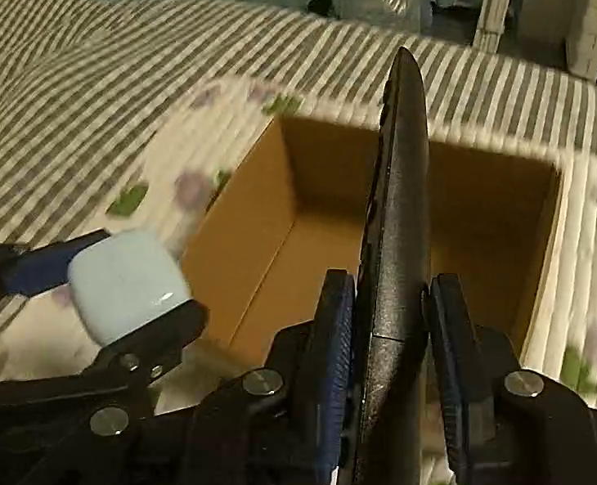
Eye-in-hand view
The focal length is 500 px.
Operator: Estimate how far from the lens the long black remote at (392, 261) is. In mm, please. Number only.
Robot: 122
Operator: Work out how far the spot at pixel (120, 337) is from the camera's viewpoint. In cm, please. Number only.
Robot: 18.9
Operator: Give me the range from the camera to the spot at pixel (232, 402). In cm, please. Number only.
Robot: 8.2
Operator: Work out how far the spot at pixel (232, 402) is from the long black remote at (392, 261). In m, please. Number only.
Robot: 0.058
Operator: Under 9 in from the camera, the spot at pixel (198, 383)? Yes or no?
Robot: no
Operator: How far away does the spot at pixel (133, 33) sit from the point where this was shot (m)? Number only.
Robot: 0.609
